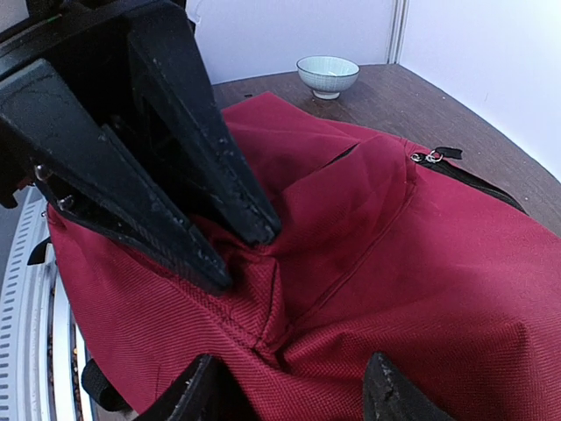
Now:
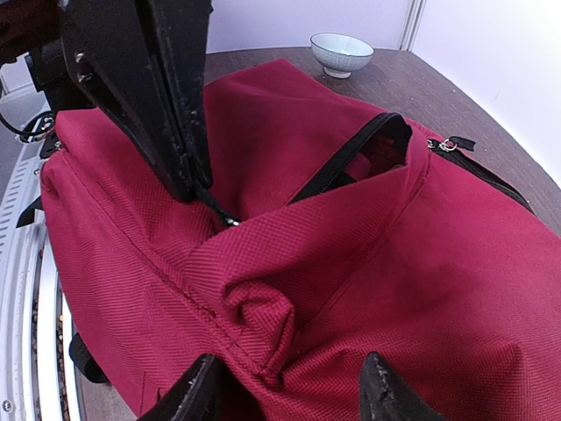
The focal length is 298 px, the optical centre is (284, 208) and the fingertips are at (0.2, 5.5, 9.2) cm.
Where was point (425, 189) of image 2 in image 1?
[414, 200]
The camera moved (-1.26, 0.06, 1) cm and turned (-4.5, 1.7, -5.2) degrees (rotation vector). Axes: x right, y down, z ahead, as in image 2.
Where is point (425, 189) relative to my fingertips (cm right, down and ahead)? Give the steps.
In image 1: (414, 200)
Lens distortion: too large to triangulate
Depth: about 21.6 cm
Right of the camera: about 11.0 cm
Down from the camera: about -1.5 cm
From the fingertips = (right, down, depth) - fingertips = (11.0, -1.5, 21.6) - (0.2, 5.5, 9.2) = (10.8, -7.0, 12.4) cm
Between the fingers? no
